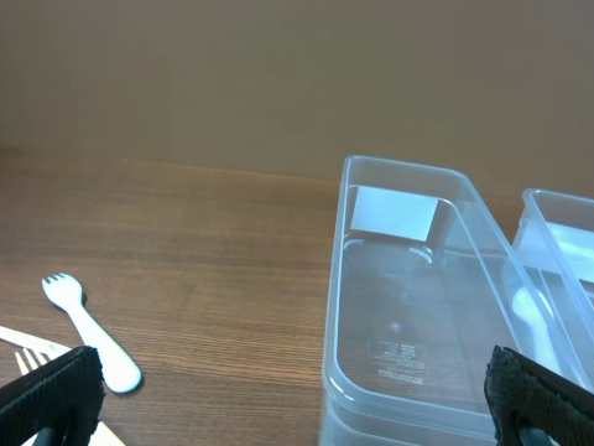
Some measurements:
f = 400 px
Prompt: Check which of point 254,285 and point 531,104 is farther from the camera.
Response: Point 531,104

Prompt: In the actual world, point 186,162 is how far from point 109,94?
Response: 14.2 centimetres

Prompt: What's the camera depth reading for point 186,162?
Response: 62.2 centimetres

